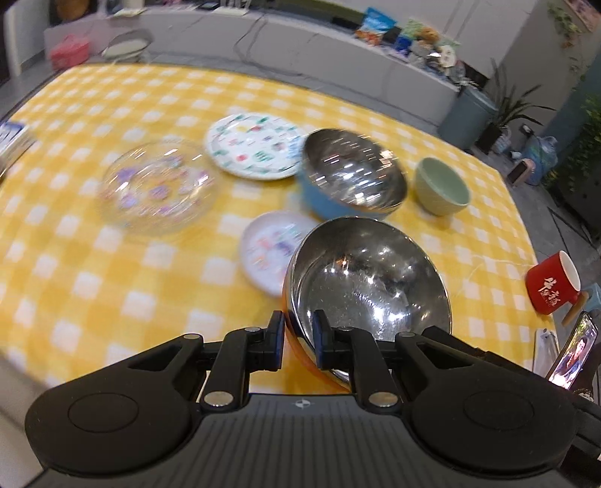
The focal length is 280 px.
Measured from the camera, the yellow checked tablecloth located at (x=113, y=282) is 21.0 centimetres away.
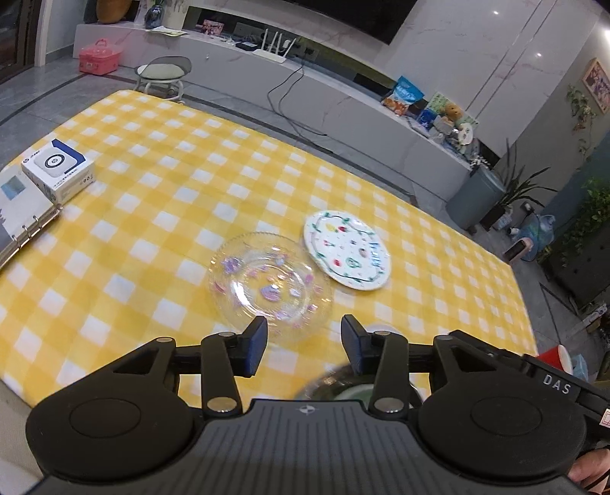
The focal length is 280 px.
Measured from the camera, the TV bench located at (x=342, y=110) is 143.3 centimetres away.
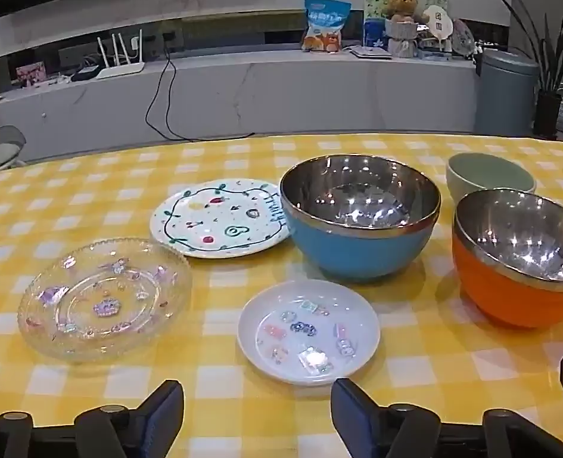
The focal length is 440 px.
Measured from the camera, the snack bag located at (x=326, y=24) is 167.5 centimetres away.
